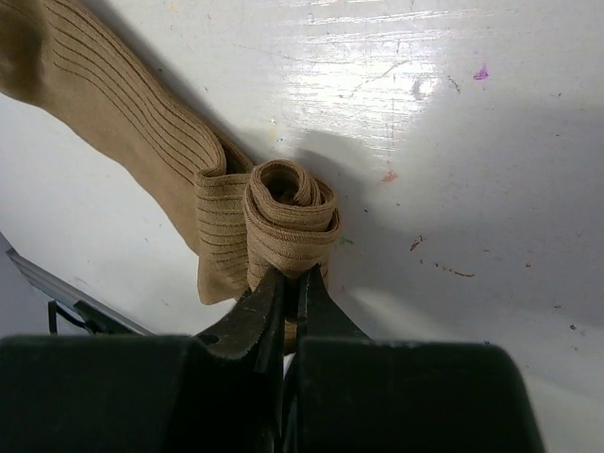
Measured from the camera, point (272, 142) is 14.2 centimetres away.
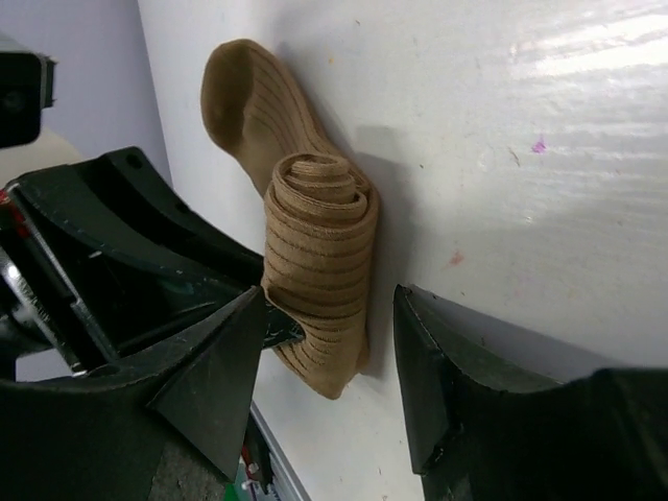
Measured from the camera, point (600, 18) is 7.5 centimetres away.
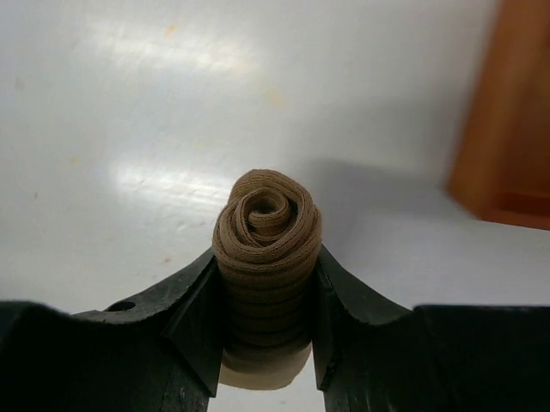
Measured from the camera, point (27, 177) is 23.2 centimetres away.
